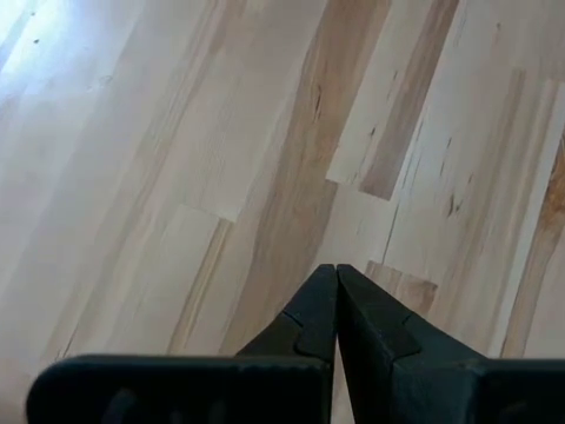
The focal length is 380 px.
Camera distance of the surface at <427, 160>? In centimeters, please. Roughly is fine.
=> 24 cm from the camera.
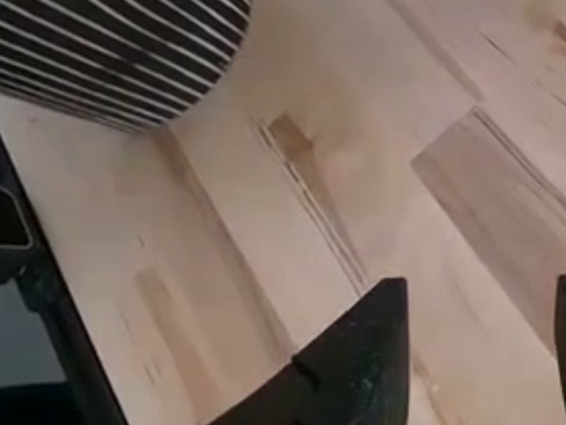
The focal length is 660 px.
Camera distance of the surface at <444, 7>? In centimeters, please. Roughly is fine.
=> 29 cm from the camera.
